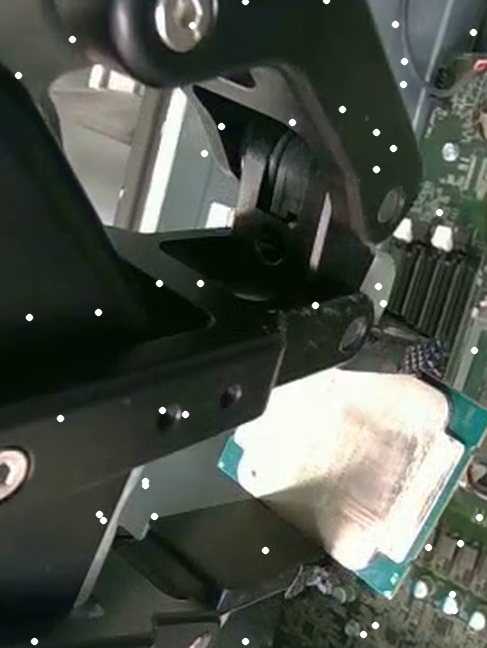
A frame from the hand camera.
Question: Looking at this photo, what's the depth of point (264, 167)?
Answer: 4.3 in

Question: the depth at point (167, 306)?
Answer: 3.5 in

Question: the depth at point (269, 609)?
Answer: 13.7 in

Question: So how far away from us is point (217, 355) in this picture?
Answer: 3.2 in

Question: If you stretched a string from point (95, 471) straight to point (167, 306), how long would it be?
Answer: 1.0 in

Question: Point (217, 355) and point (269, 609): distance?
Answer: 11.9 in

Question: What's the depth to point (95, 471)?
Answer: 2.9 in

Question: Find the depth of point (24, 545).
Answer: 3.0 in

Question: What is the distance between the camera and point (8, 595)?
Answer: 3.1 in

